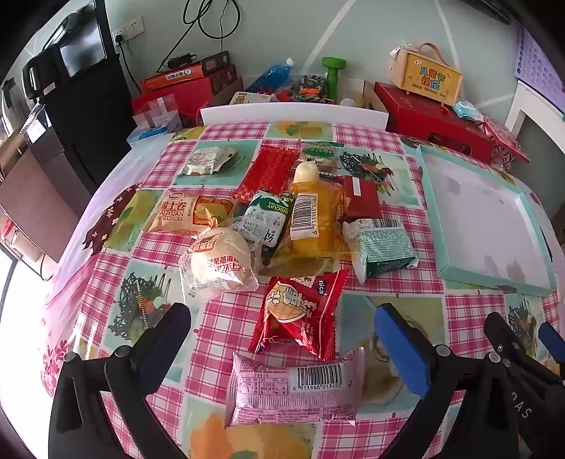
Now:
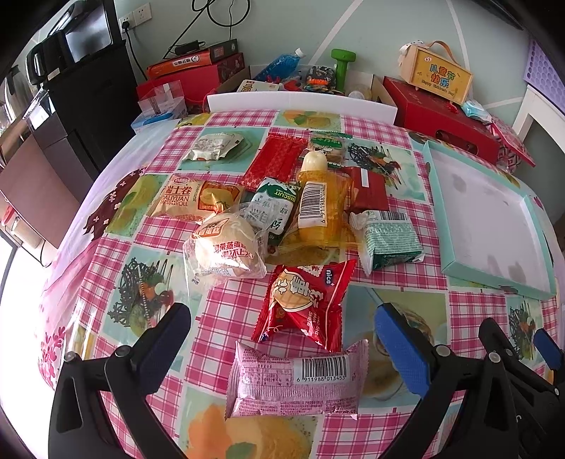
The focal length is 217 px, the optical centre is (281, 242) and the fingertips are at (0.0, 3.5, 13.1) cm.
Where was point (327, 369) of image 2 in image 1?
[322, 377]
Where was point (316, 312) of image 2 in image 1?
[310, 322]
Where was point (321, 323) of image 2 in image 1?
[315, 333]
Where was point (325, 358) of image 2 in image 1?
[320, 367]
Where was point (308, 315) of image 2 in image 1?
[301, 326]
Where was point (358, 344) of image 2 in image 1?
[353, 351]
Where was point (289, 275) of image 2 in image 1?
[281, 287]
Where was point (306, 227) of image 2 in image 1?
[298, 238]
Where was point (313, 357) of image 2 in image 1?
[309, 366]
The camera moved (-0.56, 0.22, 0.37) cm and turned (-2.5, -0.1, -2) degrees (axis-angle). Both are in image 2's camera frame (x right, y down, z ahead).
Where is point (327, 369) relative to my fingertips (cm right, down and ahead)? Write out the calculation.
Match in image 1: (322, 377)
Lens distortion: large, but it has little effect on this depth
With the camera's turn undone = (322, 377) rotated by (2.5, 0.1, 2) degrees = (317, 366)
Shift in x = 317 − 327 = -10 px
Pixels from centre = 317 − 281 = 36 px
Depth = (focal length × move right − pixels from centre × move ahead) ÷ shift = (217 × (-0.56) − 36 × 0.37) ÷ (-10) = (-121.52 − 13.32) ÷ (-10) = -134.84 ÷ (-10) = 13.5 cm
Right of the camera ≈ 3.3 cm
Down from the camera ≈ 9.1 cm
From the fingertips = (right, down, depth) − fingertips = (3.3, 9.1, 13.5) − (0.0, 3.5, 13.1) = (3.3, 5.6, 0.4) cm
Is that point where the fingertips would close? no
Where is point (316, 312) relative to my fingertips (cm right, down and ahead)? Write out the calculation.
Match in image 1: (310, 322)
Lens distortion: small
With the camera's turn undone = (310, 322) rotated by (2.5, 0.1, 2) degrees = (307, 312)
Shift in x = 307 − 316 = -9 px, too small to triangulate
Depth ≈ 14.0 cm
Right of the camera ≈ 2.4 cm
Down from the camera ≈ 4.7 cm
From the fingertips = (right, down, depth) − fingertips = (2.4, 4.7, 14.0) − (0.0, 3.5, 13.1) = (2.4, 1.2, 0.9) cm
Is that point where the fingertips would close? maybe
